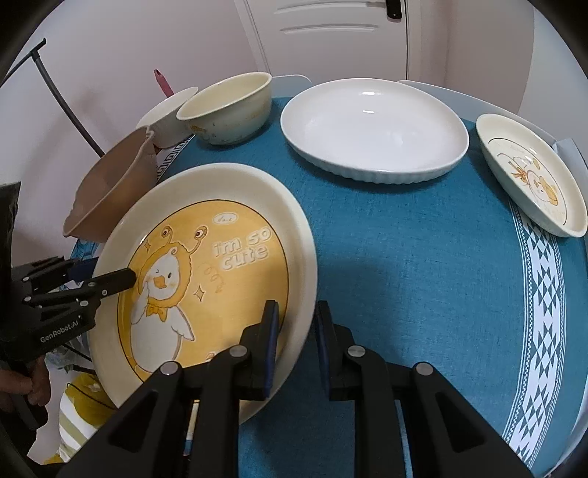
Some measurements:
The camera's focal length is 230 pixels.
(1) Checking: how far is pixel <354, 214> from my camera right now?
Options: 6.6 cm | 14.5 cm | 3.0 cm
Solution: 14.5 cm
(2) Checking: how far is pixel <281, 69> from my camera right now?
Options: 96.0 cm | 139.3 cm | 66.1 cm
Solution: 96.0 cm
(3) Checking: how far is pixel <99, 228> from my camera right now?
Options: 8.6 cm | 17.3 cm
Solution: 17.3 cm
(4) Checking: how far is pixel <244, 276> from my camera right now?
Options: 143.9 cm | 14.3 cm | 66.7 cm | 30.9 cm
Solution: 14.3 cm
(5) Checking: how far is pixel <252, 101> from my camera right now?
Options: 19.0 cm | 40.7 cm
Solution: 19.0 cm
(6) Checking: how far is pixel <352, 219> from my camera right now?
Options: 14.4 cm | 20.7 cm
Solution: 14.4 cm
